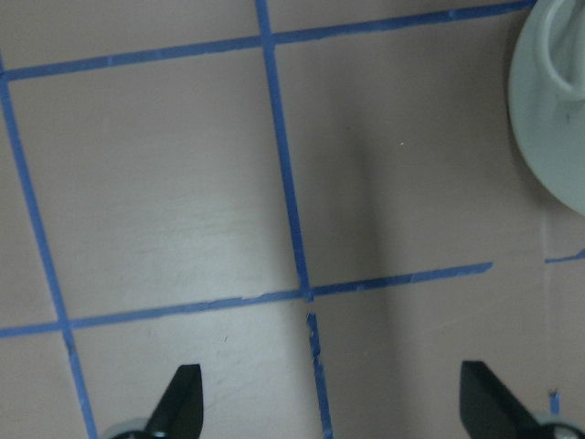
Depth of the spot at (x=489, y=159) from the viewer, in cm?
Roughly 41.1 cm.
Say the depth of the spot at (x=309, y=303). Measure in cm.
It's roughly 43.5 cm from the lens.
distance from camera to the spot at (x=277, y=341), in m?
Roughly 0.442 m from the viewpoint.
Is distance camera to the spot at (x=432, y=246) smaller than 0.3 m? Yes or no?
no
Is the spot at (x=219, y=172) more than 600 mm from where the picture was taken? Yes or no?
no
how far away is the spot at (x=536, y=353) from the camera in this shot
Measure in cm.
Its depth is about 44.5 cm.
